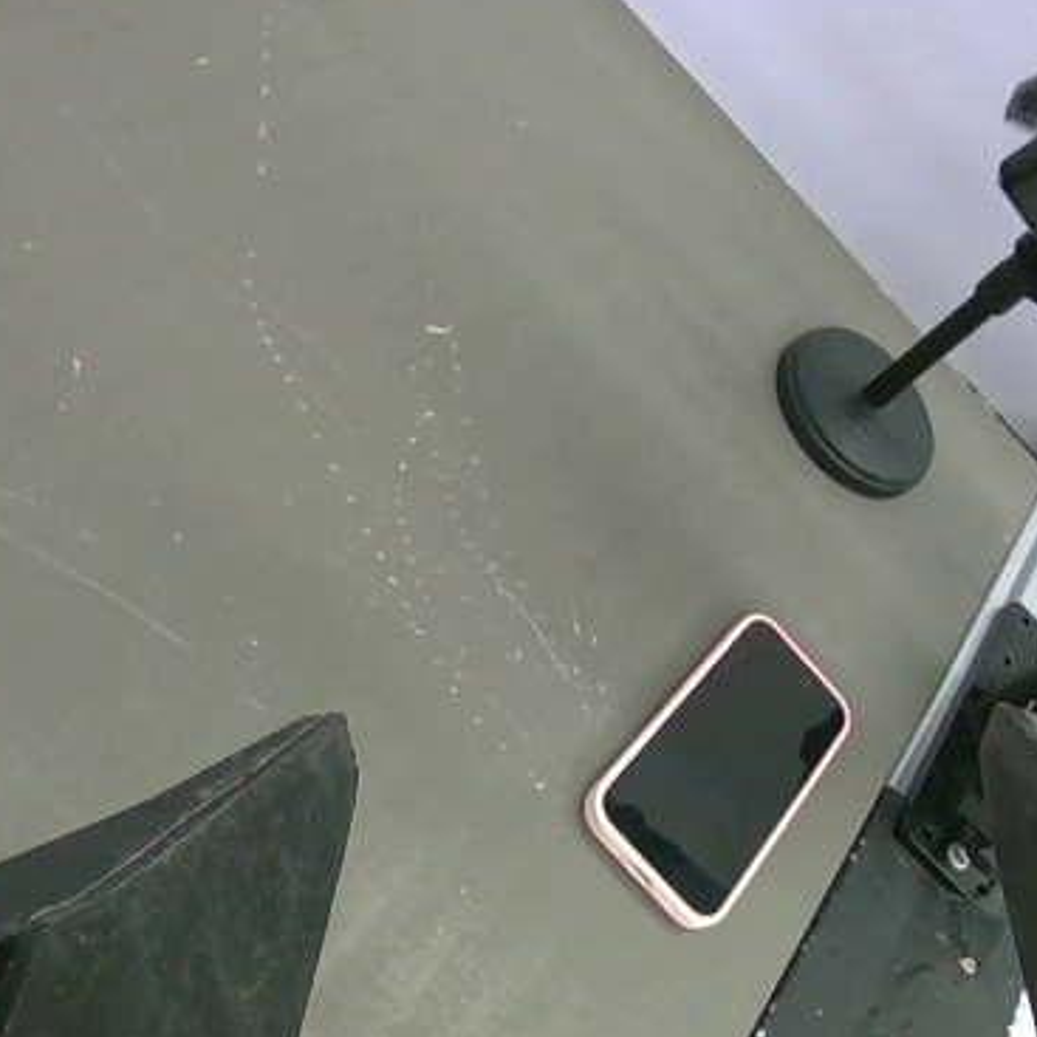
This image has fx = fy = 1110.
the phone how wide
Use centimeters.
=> Roughly 7.8 cm.
